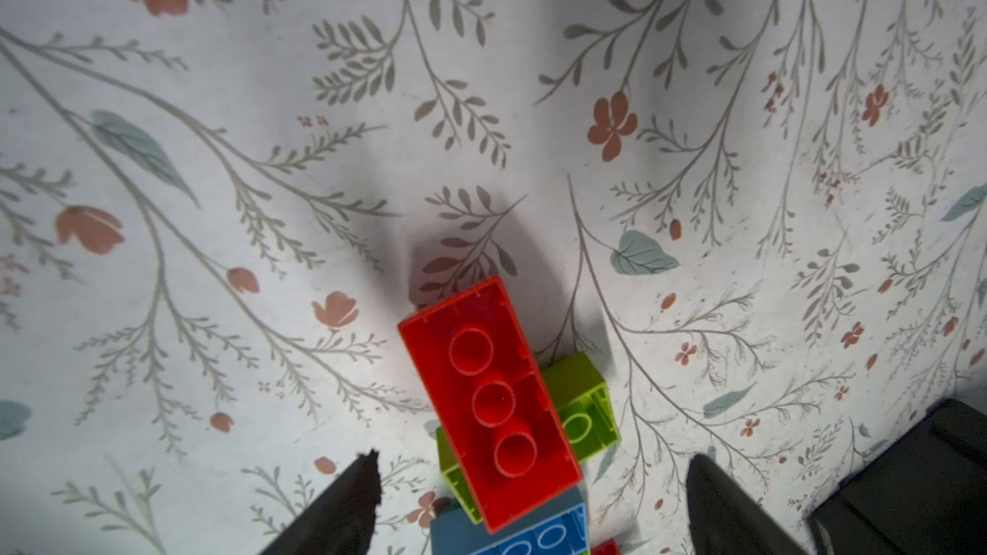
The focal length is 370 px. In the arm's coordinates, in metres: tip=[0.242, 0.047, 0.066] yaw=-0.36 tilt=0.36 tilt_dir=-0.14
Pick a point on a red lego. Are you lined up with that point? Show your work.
Red lego: at (465, 339)
Going straight down, the gripper lands at: (509, 424)
Error right in the picture ≈ -0.008 m
Error up in the picture ≈ 0.022 m
Picture right, in the arm's axes = (cos(yaw), sin(yaw)) = (cos(-0.36), sin(-0.36)) = (0.936, -0.352)
Picture up, in the arm's axes = (-sin(yaw), cos(yaw)) = (0.352, 0.936)
Move = error right × picture right + error up × picture up = -0.008 × (0.936, -0.352) + 0.022 × (0.352, 0.936) = (0.000, 0.023) m
Target = tip + move = (0.242, 0.047) + (0.000, 0.023) = (0.242, 0.070) m
Length of the move = √(0.000² + 0.023²) = 0.023 m
Lined up (within 0.02 m)? 0.023 ≥ 0.02, so no
